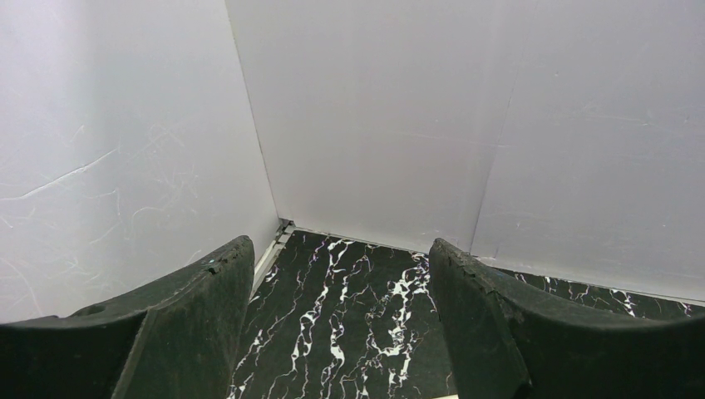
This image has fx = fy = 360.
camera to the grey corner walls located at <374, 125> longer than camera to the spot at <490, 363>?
yes

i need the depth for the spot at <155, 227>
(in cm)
46.3 cm

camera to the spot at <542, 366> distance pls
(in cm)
6.4 cm

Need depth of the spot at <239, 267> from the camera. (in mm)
128 mm

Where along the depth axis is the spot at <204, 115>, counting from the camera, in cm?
51.5 cm

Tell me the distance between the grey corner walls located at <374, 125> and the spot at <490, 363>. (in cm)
50.5 cm

